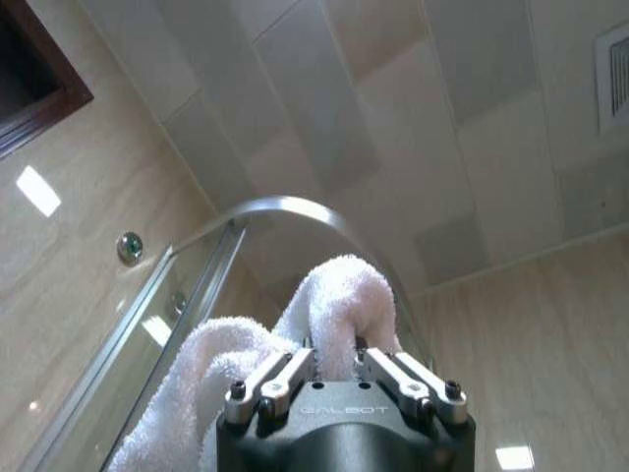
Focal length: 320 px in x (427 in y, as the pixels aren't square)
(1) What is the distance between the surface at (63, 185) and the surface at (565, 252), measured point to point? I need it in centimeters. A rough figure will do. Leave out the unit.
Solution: 203
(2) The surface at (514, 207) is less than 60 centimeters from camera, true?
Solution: no
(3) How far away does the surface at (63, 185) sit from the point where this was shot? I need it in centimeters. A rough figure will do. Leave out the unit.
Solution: 116
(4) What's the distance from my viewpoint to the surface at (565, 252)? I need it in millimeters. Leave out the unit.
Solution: 1380
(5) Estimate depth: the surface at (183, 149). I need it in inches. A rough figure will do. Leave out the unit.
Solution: 64
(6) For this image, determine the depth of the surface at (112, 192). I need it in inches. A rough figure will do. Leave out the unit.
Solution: 52
